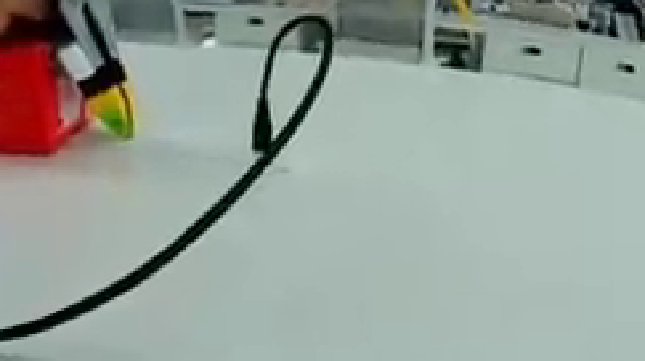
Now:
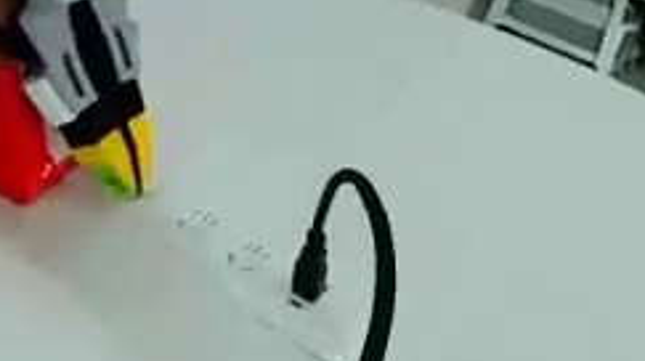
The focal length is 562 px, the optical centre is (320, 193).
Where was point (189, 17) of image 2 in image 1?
hidden
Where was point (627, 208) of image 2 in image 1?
[451, 110]
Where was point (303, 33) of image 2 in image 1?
[188, 73]
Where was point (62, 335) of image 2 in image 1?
[113, 190]
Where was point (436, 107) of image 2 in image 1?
[300, 89]
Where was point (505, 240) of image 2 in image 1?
[371, 126]
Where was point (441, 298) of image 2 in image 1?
[342, 147]
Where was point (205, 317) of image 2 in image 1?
[202, 169]
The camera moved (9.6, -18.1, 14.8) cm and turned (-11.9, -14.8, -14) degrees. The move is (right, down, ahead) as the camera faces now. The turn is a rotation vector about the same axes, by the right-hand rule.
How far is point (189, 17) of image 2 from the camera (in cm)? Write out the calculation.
In image 1: hidden, so can't triangulate
Depth by eye ~ 63.5 cm
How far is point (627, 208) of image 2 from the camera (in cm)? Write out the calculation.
In image 1: (451, 110)
Lens distortion: too large to triangulate
Depth by eye ~ 42.3 cm
